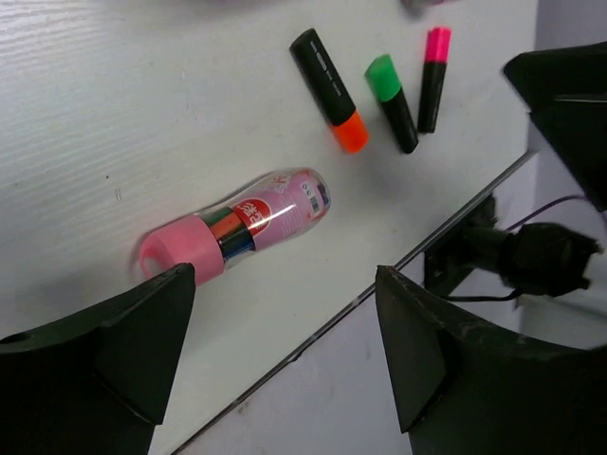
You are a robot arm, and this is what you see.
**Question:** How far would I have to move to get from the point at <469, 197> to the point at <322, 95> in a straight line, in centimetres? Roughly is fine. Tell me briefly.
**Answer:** Around 34 centimetres.

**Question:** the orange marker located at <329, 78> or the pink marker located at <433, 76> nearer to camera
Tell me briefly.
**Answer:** Looks like the orange marker.

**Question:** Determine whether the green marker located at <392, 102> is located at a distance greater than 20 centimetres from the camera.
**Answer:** Yes

